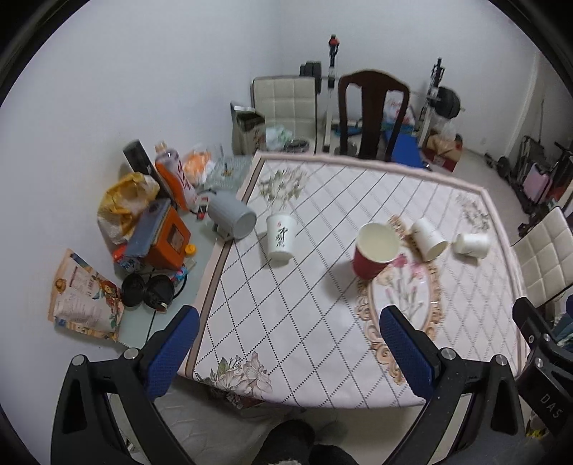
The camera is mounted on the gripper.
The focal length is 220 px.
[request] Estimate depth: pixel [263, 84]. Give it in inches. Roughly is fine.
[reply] 43 in
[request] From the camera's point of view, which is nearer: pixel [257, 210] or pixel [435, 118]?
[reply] Pixel [257, 210]
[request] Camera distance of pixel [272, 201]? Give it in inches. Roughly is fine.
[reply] 23 in
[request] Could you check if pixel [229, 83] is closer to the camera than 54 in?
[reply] Yes
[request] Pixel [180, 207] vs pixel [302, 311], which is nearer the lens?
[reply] Pixel [302, 311]
